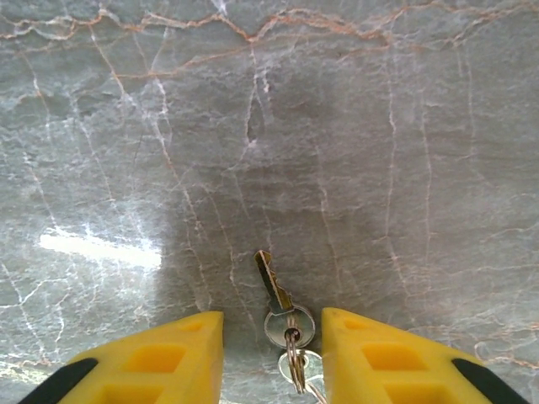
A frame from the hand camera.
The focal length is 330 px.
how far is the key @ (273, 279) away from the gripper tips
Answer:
1.4 centimeters.
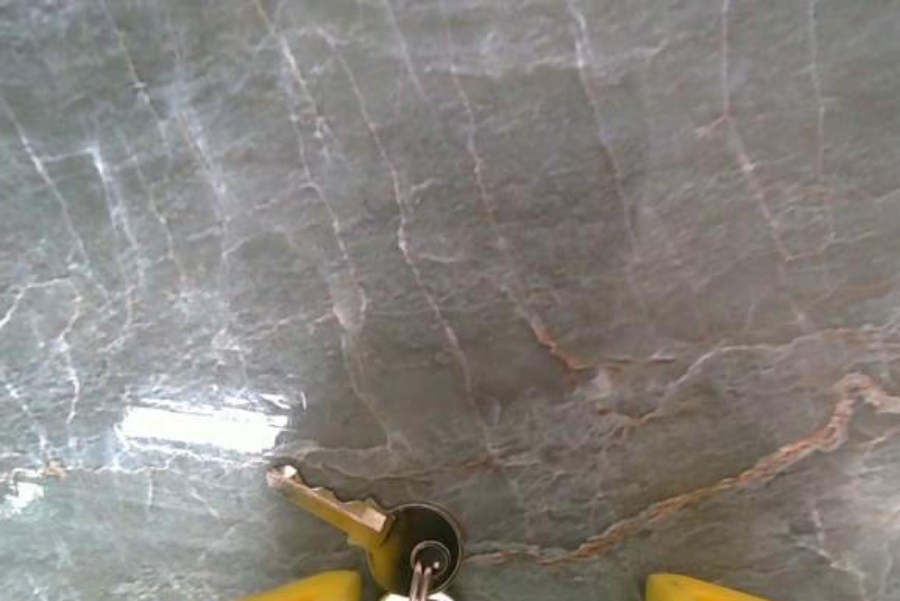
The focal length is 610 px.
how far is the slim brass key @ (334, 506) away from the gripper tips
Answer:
3.0 centimeters.
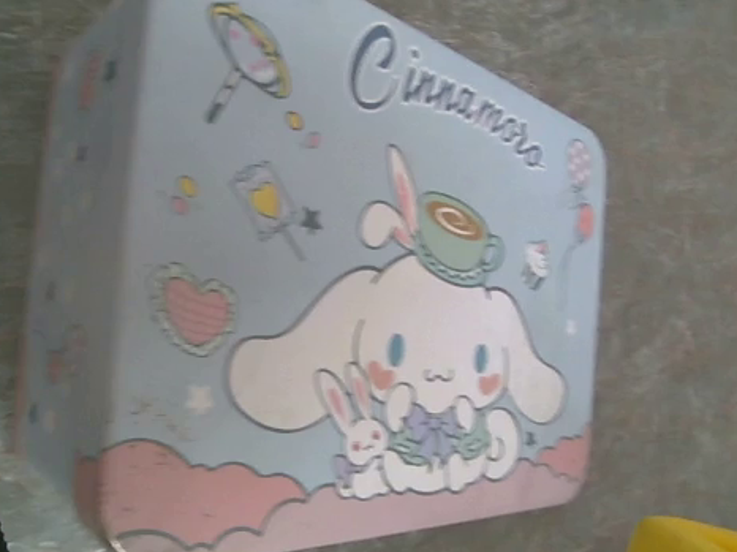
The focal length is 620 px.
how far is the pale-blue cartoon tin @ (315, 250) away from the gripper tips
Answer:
6.6 centimeters.
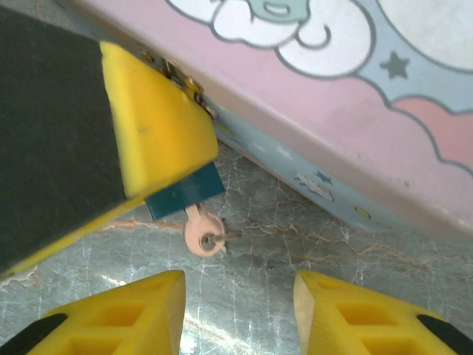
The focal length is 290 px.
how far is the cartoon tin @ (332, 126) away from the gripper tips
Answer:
6.0 centimeters.
